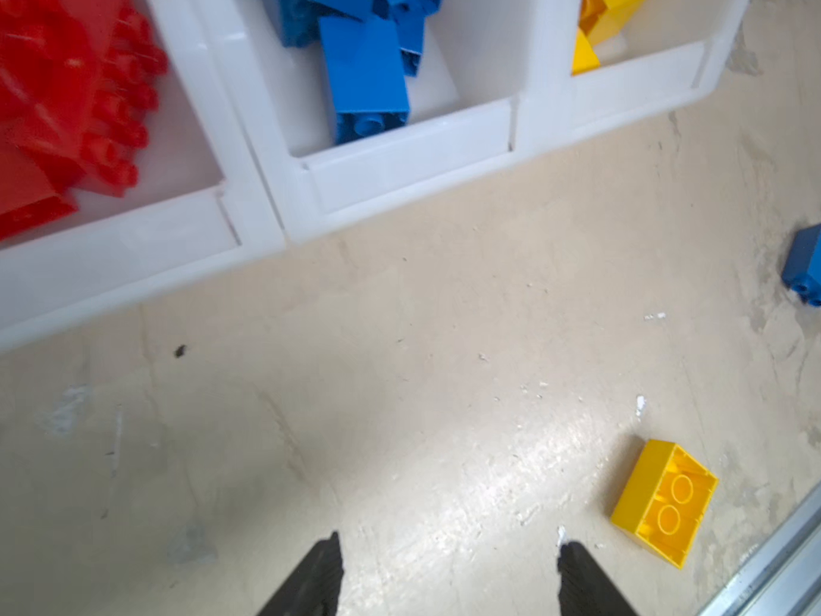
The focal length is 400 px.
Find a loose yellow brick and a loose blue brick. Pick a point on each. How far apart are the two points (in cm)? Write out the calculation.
Loose yellow brick: at (663, 502), depth ~ 19.7 cm
Loose blue brick: at (818, 264), depth ~ 25.0 cm
Difference in the image plane ~ 17.2 cm
Depth difference = 25.0 - 19.7 = 5.3 cm
Distance = sqrt(difference in the image plane**2 + depth difference**2) = sqrt(17.2**2 + 5.3**2) = 18.0 cm
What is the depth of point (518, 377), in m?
0.20
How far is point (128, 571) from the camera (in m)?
0.15
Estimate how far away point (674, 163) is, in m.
0.25
